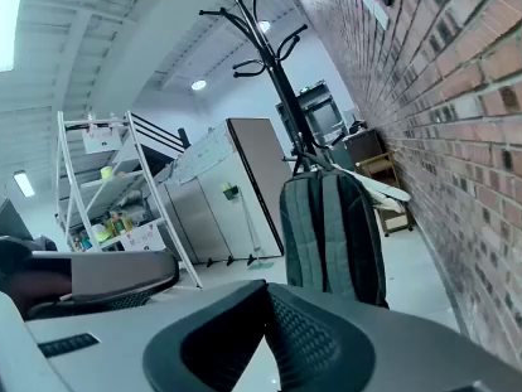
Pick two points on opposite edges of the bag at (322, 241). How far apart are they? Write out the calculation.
Physical size: about 24.9 cm
Edges: (285, 245), (379, 236)
Size in the image = sqrt((379 - 285)^2 + (245 - 236)^2) = 94 px
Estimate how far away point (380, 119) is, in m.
1.659
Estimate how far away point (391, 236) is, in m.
1.595
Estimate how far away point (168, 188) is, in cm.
286.2
